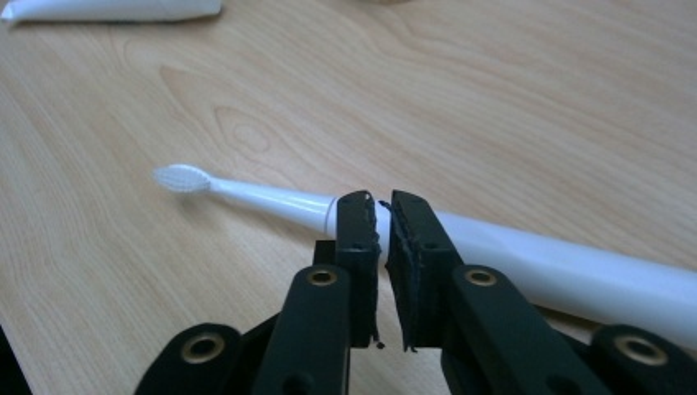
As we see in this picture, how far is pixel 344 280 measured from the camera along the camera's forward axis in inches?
2.69

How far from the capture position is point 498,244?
118 millimetres

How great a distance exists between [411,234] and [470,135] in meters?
0.116

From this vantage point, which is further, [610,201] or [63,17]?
[63,17]

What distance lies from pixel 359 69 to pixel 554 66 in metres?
0.110

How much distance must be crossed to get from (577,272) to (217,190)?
145 mm

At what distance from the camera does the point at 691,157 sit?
164 mm

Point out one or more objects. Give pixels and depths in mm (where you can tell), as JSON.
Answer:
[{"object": "tabletop", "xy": [493, 99], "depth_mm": 190}, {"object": "white electric toothbrush", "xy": [461, 239]}]

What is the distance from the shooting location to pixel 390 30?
0.225 meters

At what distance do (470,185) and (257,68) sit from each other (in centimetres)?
14.2

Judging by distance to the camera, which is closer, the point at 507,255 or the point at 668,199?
the point at 507,255

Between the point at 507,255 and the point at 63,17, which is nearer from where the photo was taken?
the point at 507,255

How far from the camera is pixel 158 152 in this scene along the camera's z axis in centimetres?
18.7

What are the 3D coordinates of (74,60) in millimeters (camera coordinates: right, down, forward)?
(-177, -89, 230)

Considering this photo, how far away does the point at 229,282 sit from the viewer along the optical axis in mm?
149

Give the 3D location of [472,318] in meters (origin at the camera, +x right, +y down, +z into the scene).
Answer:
(0.021, 0.020, 0.060)

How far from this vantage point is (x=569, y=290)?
0.105 m

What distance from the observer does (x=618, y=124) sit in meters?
0.176
